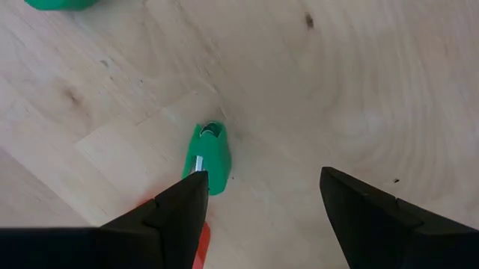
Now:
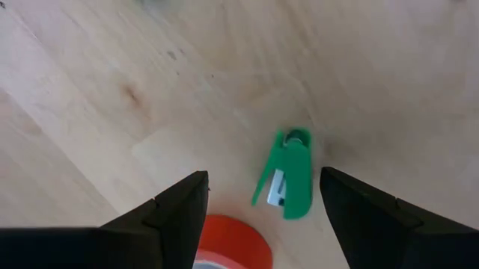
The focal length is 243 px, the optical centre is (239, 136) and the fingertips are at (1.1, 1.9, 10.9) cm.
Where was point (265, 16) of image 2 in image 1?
[178, 34]
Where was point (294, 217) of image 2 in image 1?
[214, 194]
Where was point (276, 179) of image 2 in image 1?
[198, 164]
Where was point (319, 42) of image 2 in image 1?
[221, 55]
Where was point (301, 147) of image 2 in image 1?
[213, 137]
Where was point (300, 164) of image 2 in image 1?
[213, 150]
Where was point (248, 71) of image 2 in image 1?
[170, 77]
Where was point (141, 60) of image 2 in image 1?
[78, 67]
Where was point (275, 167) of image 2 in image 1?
[196, 154]
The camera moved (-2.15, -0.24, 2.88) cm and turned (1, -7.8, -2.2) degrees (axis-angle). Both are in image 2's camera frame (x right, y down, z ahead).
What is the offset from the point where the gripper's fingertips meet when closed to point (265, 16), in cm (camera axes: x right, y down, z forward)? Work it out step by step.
Same point in image 1: (178, 34)
Lens distortion: small
With the camera's turn undone = (178, 34) rotated by (-1, 7.8, 2.2) degrees = (216, 40)
Shift in x = 216 - 265 = -49 px
Pixels from centre = 216 - 239 = -23 px
Depth = (focal length * move right - pixels from centre * move ahead) / shift = (243 * (-2.15) - (-23) * 2.88) / (-49) = (-522.45 - (-66.24)) / (-49) = -456.21 / (-49) = 9.3 cm
Right of the camera = (x - centre x) * depth / focal length = (265 - 239) * 9.3 / 243 = 1.0 cm
Down from the camera = (y - centre y) * depth / focal length = (16 - 136) * 9.3 / 243 = -4.6 cm
Offset = (right, down, depth) - fingertips = (1.0, -4.6, 9.3) - (1.1, 1.9, 10.9) = (-0.1, -6.5, -1.6) cm
Would the fingertips close on that exact spot? no
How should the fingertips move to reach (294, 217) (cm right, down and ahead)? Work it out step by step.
Same point in image 1: (214, 194)
Lens distortion: small
With the camera's turn undone = (214, 194) rotated by (-1, 7.8, 2.2) degrees = (245, 198)
Shift in x = 245 - 294 = -49 px
Pixels from centre = 245 - 239 = 6 px
Depth = (focal length * move right - pixels from centre * move ahead) / shift = (243 * (-2.15) - 6 * 2.88) / (-49) = (-522.45 - 17.28) / (-49) = -539.73 / (-49) = 11.0 cm
Right of the camera = (x - centre x) * depth / focal length = (294 - 239) * 11.0 / 243 = 2.5 cm
Down from the camera = (y - centre y) * depth / focal length = (217 - 136) * 11.0 / 243 = 3.7 cm
Offset = (right, down, depth) - fingertips = (2.5, 3.7, 11.0) - (1.1, 1.9, 10.9) = (1.4, 1.8, 0.1) cm
Would the fingertips close on that exact spot? maybe
